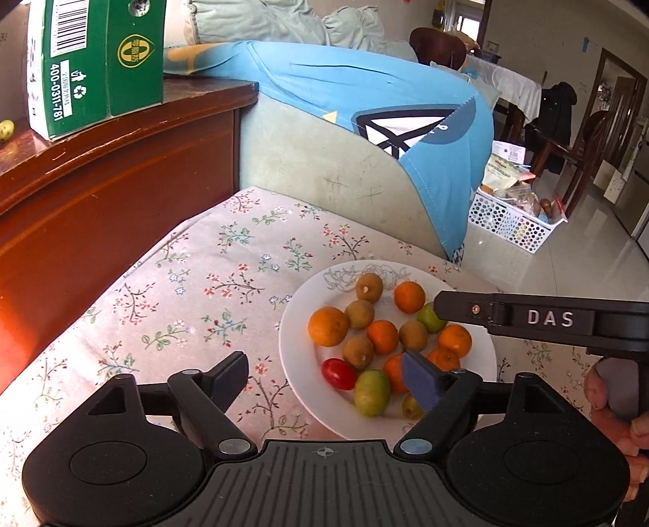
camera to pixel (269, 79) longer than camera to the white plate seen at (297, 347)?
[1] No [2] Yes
2

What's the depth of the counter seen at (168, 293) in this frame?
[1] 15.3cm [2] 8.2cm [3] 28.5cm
3

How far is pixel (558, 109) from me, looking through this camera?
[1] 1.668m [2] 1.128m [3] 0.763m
1

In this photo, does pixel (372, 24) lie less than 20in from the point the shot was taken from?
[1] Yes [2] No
2

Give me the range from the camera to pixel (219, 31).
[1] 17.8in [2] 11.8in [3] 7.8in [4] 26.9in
1

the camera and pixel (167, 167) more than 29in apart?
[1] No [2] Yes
1

